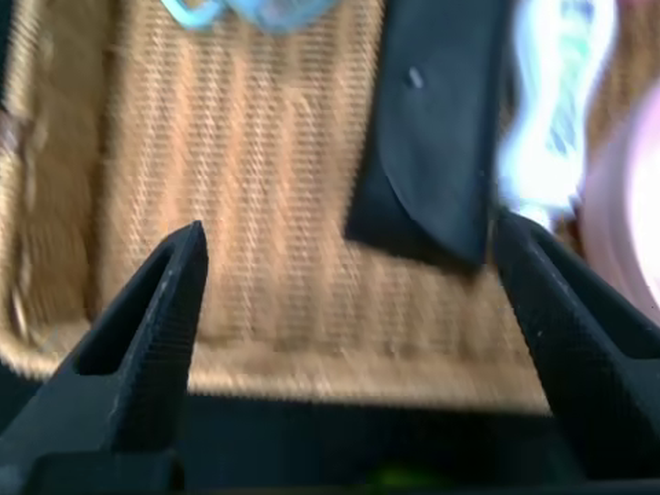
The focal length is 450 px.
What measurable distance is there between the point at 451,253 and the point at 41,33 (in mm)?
201

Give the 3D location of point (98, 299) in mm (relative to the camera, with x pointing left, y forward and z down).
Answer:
(122, 228, 27)

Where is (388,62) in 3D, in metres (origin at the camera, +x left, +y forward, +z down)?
(-0.029, 0.221, -0.092)

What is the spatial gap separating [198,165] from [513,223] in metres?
0.177

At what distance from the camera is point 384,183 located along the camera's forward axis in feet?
0.709

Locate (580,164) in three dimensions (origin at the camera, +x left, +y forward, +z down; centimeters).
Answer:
(-12.1, 21.8, -4.0)

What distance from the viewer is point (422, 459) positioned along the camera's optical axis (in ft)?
0.792

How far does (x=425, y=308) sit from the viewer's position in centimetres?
24.3

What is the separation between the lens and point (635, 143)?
176mm

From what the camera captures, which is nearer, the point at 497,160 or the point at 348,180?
the point at 497,160

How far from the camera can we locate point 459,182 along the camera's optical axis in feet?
0.681

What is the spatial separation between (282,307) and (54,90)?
14.8 cm

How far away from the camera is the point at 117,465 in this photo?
0.188ft

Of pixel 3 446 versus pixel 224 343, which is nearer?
pixel 3 446

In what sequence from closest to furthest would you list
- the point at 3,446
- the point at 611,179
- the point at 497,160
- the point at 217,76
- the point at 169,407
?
the point at 3,446, the point at 169,407, the point at 611,179, the point at 497,160, the point at 217,76

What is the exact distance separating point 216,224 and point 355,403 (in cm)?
12.2

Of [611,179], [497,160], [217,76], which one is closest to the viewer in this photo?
[611,179]

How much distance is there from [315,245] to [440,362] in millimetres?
89

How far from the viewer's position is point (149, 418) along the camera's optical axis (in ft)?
0.247

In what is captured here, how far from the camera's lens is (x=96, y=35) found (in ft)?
0.721

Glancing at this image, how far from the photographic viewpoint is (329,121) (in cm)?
24.9

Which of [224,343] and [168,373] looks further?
[224,343]

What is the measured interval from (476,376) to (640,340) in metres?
0.121
